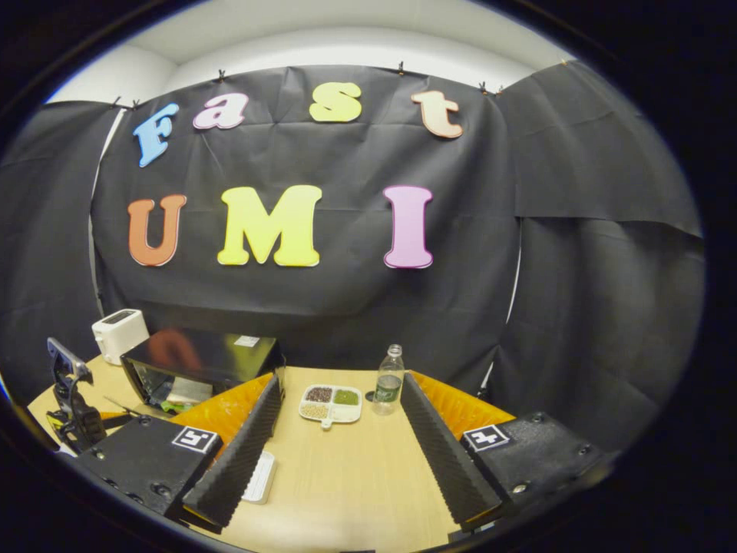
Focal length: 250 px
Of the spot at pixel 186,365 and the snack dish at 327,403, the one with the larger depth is the snack dish at 327,403.
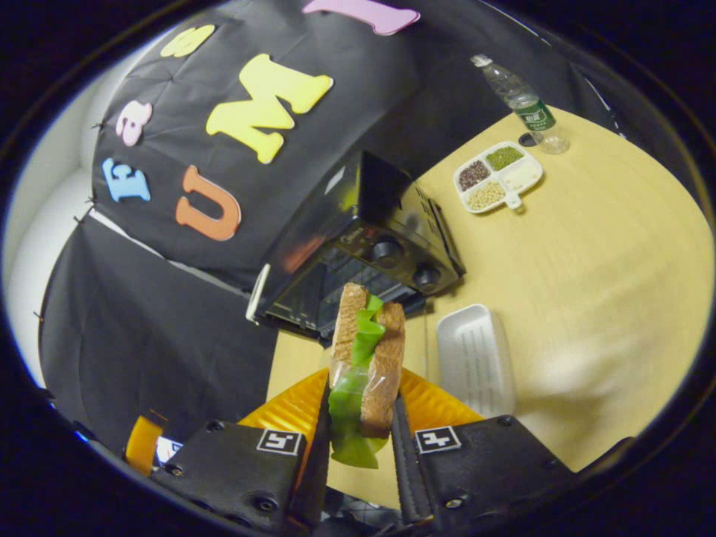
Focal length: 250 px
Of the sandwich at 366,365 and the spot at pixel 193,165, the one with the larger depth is the spot at pixel 193,165.
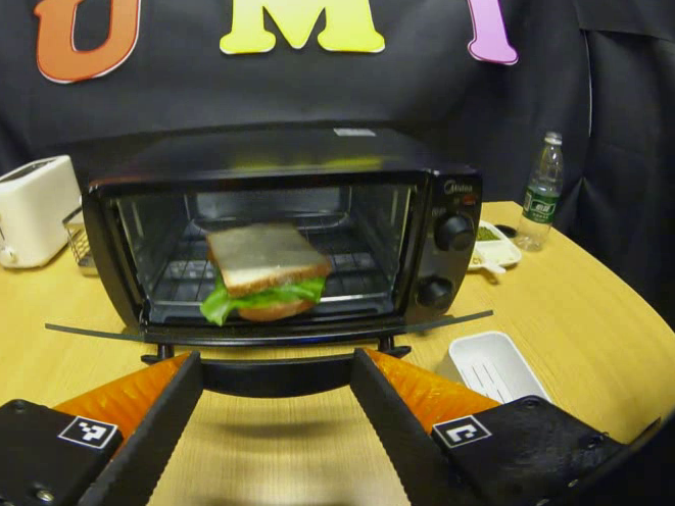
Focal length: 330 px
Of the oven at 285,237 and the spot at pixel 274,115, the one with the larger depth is the spot at pixel 274,115.
